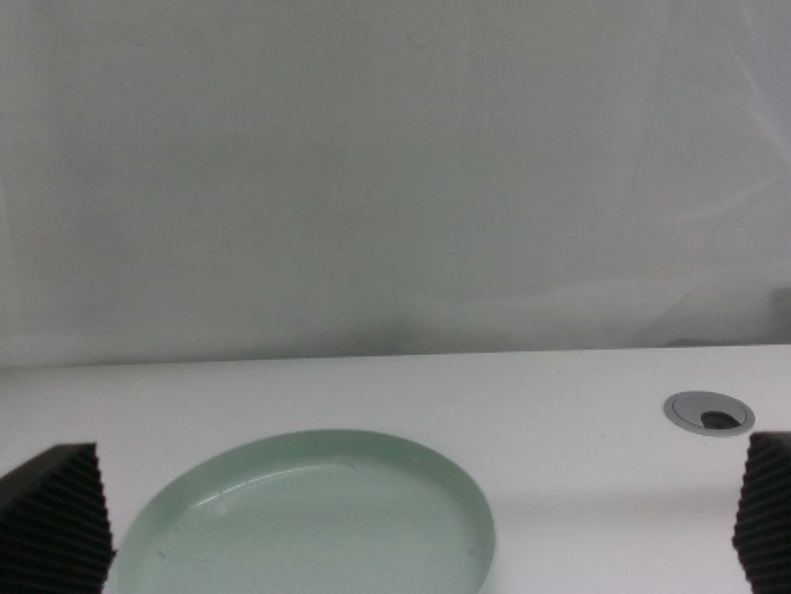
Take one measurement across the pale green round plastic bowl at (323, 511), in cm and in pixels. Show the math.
Actual size ≈ 18.4 cm
Edges: (141, 511), (489, 511)
Size in the image = 489 - 141 = 348 px
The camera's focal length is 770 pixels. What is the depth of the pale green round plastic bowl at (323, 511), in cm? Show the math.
Distance from the camera = focal length · actual size / size in the image = 770 · 18.4 / 348 = 40.7 cm
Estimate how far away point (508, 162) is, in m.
0.575
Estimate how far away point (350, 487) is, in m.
0.447
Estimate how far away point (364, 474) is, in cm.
45.6
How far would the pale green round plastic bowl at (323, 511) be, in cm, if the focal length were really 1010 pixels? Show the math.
Distance from the camera = focal length · actual size / size in the image = 1010 · 18.4 / 348 = 53.4 cm
